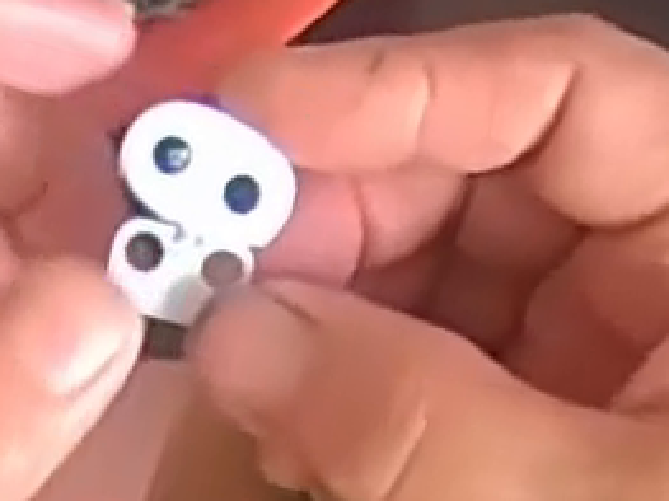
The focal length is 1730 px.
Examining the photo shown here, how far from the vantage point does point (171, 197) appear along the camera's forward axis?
0.220 meters

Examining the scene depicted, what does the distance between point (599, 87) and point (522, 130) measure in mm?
10

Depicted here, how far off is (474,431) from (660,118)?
0.045 meters

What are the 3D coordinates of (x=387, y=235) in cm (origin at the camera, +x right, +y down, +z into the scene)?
(0.7, -0.2, 23.4)

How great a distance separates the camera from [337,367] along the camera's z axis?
0.682 ft

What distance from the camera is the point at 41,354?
0.203m

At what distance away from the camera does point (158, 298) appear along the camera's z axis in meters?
0.220

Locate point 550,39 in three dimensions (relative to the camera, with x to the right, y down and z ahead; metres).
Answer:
(0.026, -0.026, 0.216)

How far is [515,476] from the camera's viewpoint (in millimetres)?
200

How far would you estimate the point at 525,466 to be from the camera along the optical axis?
0.200m

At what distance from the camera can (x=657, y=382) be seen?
21.3 centimetres

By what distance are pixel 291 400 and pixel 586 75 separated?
0.053 m

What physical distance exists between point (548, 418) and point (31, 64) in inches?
3.02

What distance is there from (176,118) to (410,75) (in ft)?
0.099

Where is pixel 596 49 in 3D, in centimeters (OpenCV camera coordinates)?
(3.2, -2.5, 21.6)

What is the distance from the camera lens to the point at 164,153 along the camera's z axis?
219 mm

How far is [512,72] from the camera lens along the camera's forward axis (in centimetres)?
21.4

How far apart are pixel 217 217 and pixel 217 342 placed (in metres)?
0.017
